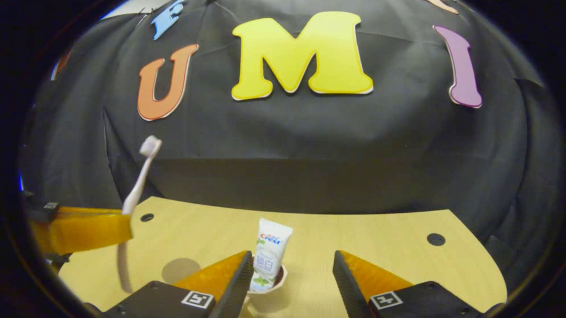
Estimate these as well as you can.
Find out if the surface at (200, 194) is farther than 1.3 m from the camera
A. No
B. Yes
A. No
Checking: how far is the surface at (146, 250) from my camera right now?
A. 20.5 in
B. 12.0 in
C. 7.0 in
B. 12.0 in
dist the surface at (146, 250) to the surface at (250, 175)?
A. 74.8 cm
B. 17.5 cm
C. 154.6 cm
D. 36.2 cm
D. 36.2 cm
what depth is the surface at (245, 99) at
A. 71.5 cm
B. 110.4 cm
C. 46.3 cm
C. 46.3 cm
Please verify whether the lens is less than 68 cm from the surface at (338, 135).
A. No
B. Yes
B. Yes
